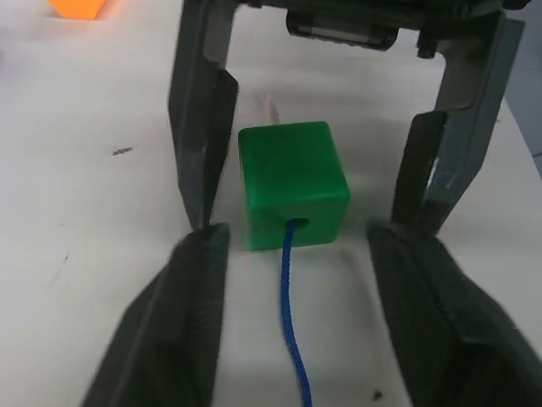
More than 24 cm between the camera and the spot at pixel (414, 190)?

No.

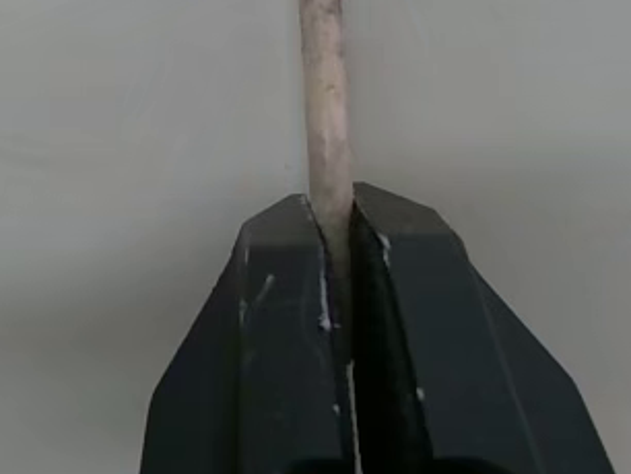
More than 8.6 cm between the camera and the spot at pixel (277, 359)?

No.

